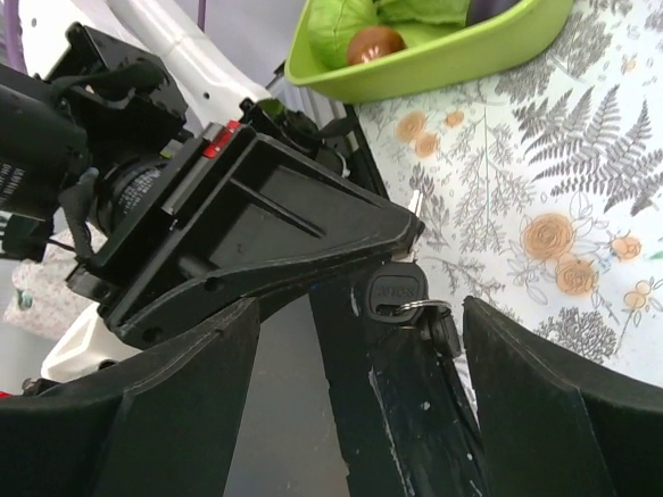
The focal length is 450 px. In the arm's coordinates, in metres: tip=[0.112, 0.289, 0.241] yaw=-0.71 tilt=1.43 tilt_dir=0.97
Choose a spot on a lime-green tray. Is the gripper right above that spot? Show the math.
Lime-green tray: pixel (502, 43)
Spot straight below the gripper: (372, 312)
Gap right in the picture ~ 0.028 m
Gap up in the picture ~ 0.296 m
Picture right, in the arm's axes = (cos(yaw), sin(yaw)) = (cos(-0.71), sin(-0.71)) = (0.758, -0.652)
Picture up, in the arm's axes = (-sin(yaw), cos(yaw)) = (0.652, 0.758)
Move = gap right * picture right + gap up * picture up = 0.028 * (0.758, -0.652) + 0.296 * (0.652, 0.758) = (0.214, 0.206) m
New position = tip + move = (0.112, 0.289) + (0.214, 0.206) = (0.326, 0.495) m
Length of the move = sqrt(0.214**2 + 0.206**2) = 0.297 m
Lined up (within 0.02 m)? 0.297 >= 0.02, so no
